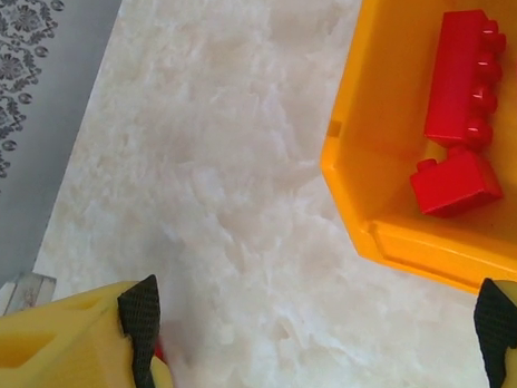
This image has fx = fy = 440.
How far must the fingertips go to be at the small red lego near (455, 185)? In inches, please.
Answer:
Around 4.8 inches
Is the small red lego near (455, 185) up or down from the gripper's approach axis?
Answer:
Down
